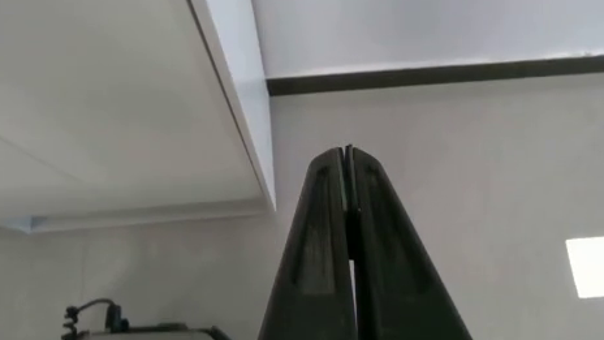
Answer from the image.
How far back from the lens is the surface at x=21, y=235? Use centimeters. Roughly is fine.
About 79 cm
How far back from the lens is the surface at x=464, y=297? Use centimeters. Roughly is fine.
About 77 cm
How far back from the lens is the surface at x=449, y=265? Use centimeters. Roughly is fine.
About 79 cm
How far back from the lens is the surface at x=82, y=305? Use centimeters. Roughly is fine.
About 77 cm
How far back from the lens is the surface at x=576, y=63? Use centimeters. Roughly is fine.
About 84 cm
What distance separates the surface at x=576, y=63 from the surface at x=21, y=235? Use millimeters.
About 1126 mm
